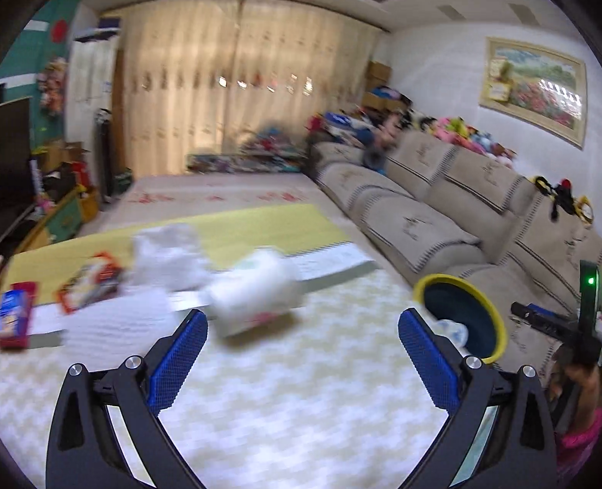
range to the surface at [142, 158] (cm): 207.5
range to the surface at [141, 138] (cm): 195.7
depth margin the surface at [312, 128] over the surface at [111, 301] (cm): 222.5
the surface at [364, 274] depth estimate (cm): 33.4
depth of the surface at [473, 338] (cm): 39.8
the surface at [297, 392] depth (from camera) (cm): 17.9
